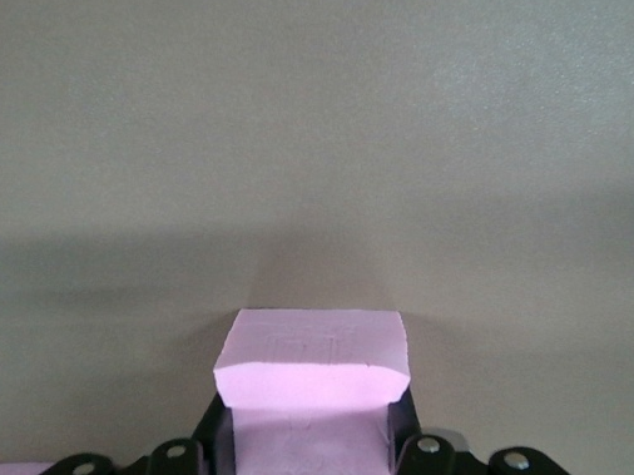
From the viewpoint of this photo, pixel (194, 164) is 189 millimetres away.
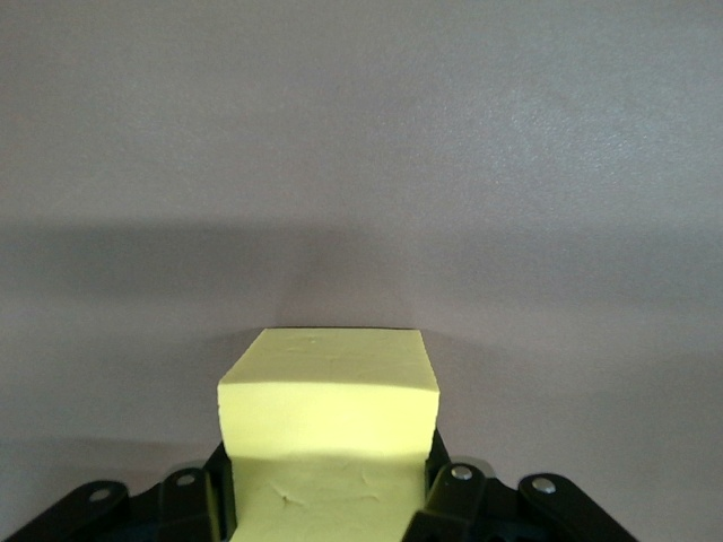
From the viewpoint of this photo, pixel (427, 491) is 121 millimetres away.
